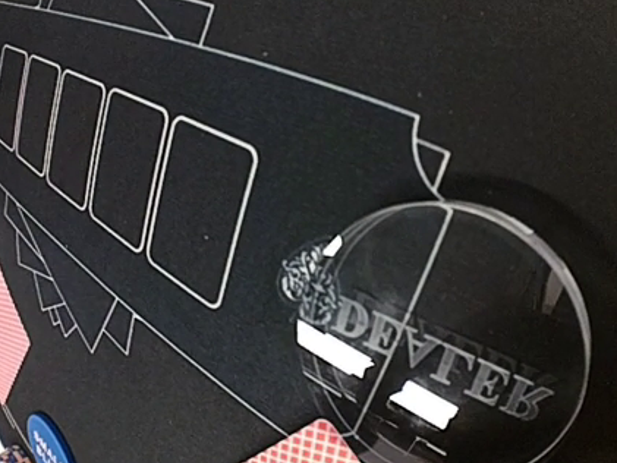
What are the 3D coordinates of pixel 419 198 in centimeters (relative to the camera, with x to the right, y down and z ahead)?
(2.2, -0.7, 9.8)

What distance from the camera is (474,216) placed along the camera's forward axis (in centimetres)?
9.2

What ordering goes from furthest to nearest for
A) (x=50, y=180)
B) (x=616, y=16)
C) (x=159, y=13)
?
(x=50, y=180)
(x=159, y=13)
(x=616, y=16)

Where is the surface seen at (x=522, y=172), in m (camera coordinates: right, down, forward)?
(0.039, -0.011, 0.086)

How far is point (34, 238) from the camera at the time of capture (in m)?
0.198

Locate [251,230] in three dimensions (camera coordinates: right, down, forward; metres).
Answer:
(-0.014, 0.000, 0.124)

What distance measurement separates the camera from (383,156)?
102 mm

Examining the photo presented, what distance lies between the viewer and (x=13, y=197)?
0.207 m

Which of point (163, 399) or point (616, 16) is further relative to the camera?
point (163, 399)

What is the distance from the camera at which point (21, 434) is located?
250 mm

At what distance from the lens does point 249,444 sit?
13.5cm

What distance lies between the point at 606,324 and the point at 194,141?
0.108m

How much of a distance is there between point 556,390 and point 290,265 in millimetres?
65

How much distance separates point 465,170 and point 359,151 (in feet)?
0.077

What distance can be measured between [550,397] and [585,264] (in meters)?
0.026

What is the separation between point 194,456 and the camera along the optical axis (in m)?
0.151

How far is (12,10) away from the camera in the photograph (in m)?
0.198

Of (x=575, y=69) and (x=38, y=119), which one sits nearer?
(x=575, y=69)

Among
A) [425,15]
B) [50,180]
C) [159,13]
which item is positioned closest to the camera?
[425,15]

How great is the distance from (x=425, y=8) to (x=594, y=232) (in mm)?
54

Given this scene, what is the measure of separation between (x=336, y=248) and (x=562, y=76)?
0.193ft

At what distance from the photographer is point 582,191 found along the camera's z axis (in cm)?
8.0

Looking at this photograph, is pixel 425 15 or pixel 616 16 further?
pixel 425 15
